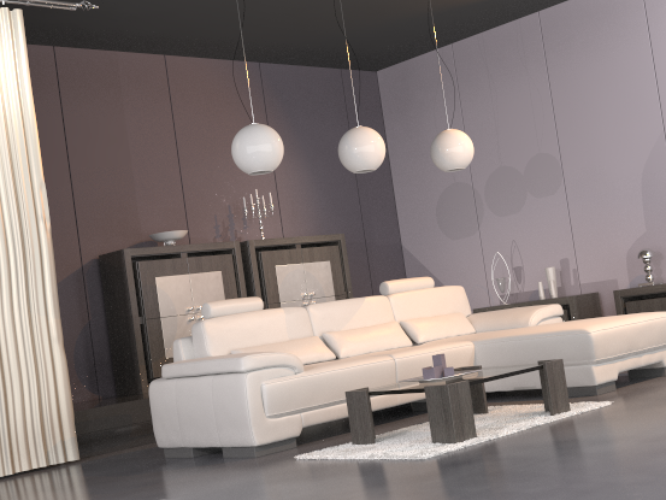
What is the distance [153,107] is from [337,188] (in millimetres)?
2041

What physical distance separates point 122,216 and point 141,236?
0.23 metres

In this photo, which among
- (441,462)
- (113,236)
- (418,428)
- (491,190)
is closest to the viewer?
(441,462)

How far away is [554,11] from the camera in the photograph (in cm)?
899

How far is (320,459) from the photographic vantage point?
200 inches

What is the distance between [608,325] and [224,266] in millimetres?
3392

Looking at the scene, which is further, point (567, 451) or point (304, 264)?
point (304, 264)

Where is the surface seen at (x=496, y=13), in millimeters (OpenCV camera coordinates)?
(1387, -1996, 8998)

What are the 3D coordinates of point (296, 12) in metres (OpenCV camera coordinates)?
(-0.27, -1.81, 8.19)

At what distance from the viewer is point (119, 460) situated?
635cm

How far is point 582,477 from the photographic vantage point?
3622mm

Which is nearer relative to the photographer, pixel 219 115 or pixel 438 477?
pixel 438 477

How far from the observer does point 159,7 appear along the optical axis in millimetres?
7624

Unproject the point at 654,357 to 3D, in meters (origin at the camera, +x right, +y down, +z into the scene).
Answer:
(1.99, 0.66, 6.52)

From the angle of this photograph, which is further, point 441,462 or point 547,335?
point 547,335

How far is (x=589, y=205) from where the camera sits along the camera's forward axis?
884 centimetres

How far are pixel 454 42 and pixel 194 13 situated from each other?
2886 mm

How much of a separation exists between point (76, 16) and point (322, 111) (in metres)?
2.99

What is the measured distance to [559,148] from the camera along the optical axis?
29.7ft

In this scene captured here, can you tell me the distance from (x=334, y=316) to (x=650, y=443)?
3030 millimetres

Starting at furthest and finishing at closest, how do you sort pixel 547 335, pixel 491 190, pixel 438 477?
1. pixel 491 190
2. pixel 547 335
3. pixel 438 477

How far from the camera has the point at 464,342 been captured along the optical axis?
21.9ft

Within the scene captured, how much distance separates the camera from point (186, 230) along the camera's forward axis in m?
8.38
